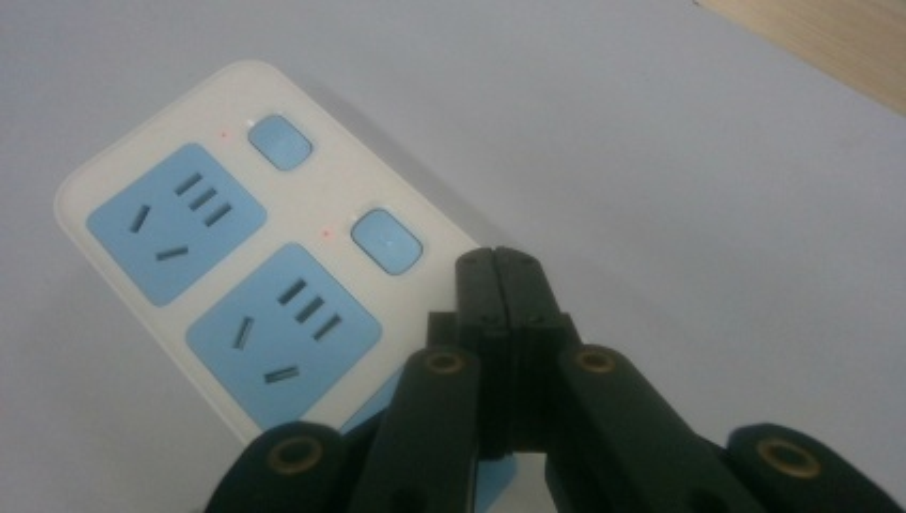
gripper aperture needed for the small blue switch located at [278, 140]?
About 1.1 centimetres, judging by the image.
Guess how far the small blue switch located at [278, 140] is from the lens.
Approximately 12.7 centimetres.
